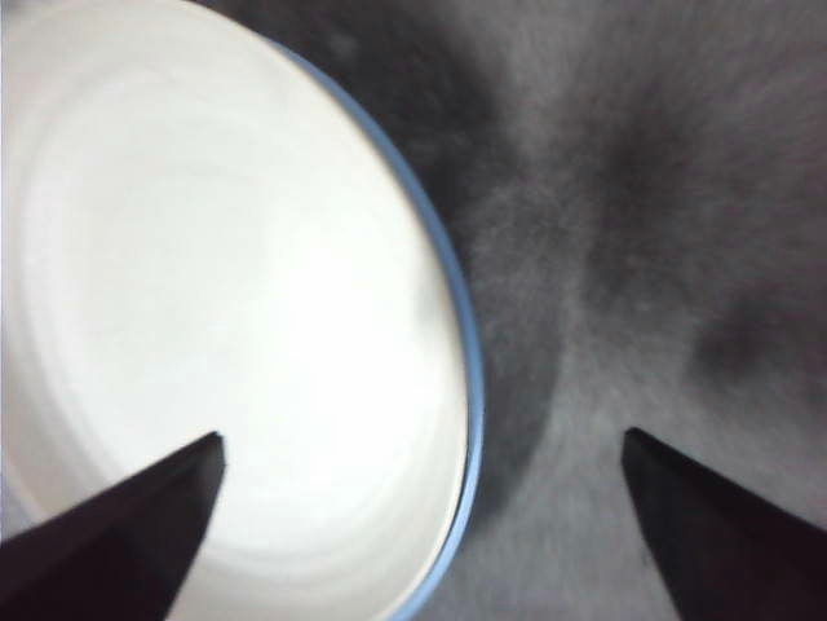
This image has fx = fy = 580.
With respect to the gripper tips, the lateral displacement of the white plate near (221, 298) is 6.7cm left.
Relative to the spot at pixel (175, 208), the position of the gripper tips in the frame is lower.
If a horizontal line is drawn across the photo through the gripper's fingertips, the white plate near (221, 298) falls above it.
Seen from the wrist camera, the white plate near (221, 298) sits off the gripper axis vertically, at 0.6cm up.
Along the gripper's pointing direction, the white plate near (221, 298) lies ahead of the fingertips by 7.7cm.
